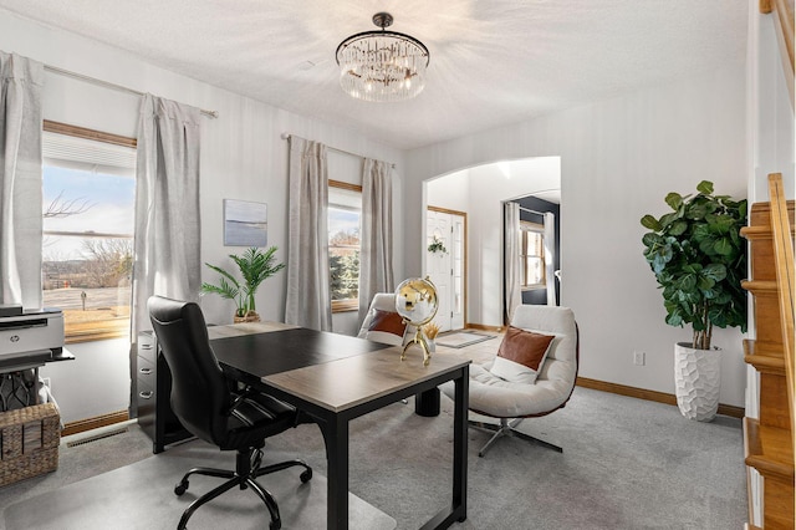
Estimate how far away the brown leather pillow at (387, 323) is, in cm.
379.7
